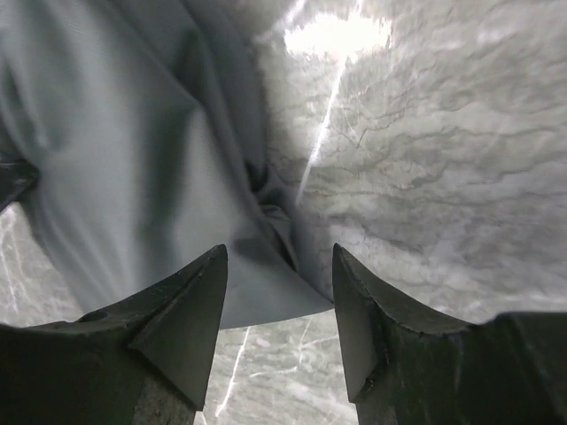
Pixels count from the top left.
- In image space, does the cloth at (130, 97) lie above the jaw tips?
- Yes.
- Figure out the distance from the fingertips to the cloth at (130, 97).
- About 3.9 inches.
